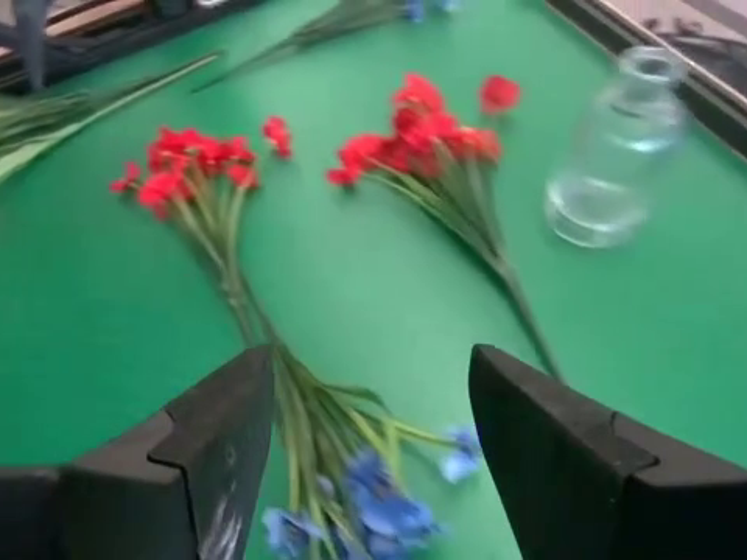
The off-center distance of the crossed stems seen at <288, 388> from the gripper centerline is 3.6 centimetres left.
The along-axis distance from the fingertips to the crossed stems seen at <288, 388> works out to 18.8 centimetres.
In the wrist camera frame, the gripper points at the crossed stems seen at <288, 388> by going down.
